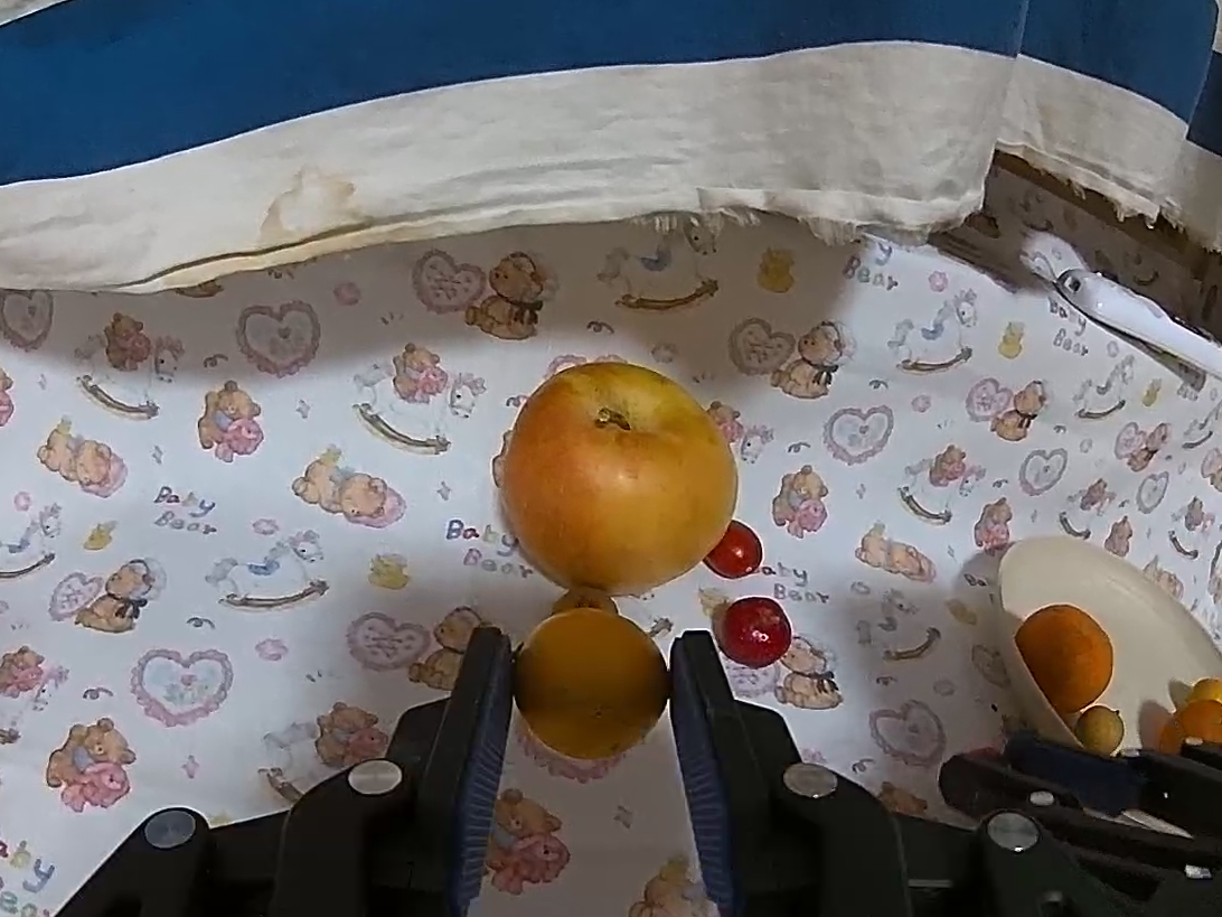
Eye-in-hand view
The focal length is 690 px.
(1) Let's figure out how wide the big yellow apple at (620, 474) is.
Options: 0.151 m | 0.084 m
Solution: 0.084 m
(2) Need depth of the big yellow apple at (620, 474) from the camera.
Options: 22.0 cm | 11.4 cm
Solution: 22.0 cm
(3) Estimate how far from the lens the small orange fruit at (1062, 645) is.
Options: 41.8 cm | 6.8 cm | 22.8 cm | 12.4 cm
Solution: 22.8 cm
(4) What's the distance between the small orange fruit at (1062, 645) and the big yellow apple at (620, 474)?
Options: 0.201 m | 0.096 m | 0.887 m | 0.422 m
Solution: 0.201 m
